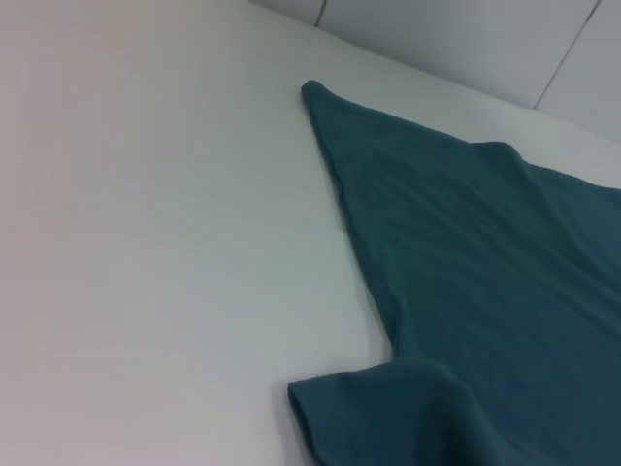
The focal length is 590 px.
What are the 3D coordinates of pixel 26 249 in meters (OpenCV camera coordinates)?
(-0.123, 0.006, 0.265)

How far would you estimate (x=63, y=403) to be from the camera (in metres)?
0.210

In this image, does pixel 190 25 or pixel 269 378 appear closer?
pixel 269 378

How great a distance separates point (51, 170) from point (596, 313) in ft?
1.218

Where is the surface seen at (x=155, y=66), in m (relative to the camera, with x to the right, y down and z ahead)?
(-0.129, -0.148, 0.516)

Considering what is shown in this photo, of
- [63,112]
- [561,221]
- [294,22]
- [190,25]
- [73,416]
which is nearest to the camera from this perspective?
[73,416]

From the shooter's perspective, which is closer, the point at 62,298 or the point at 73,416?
the point at 73,416

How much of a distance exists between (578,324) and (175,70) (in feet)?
1.261

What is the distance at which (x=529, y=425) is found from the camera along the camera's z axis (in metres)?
0.289

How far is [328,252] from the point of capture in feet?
1.186

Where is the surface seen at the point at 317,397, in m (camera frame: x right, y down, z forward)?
(0.006, 0.070, 0.257)

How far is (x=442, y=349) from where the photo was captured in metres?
0.314

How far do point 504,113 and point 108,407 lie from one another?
82.6 cm

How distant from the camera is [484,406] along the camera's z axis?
288 millimetres

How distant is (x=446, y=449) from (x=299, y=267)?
0.125 m

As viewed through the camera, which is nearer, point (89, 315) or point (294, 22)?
point (89, 315)

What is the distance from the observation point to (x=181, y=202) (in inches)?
13.63

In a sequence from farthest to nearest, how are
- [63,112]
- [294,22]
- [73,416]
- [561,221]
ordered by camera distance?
[294,22]
[561,221]
[63,112]
[73,416]

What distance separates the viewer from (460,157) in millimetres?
621

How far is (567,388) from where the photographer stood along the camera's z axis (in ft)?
1.079

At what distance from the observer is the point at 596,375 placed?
0.354 metres

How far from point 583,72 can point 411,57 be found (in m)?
0.293

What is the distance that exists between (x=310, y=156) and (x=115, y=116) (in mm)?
152
